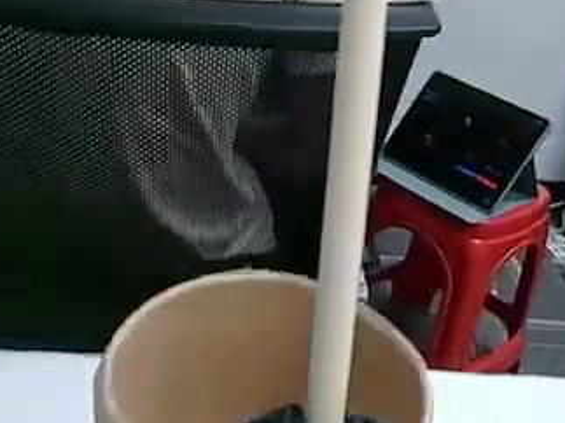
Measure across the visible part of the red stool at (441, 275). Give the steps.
True size ≈ 31.5 cm
Edge pixels: (381, 272), (536, 281)
Size in the image = √((536 - 381)² + (281 - 272)²) = 155 px
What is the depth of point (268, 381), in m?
0.230
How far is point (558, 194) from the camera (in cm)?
218.3
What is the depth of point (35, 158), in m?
0.577
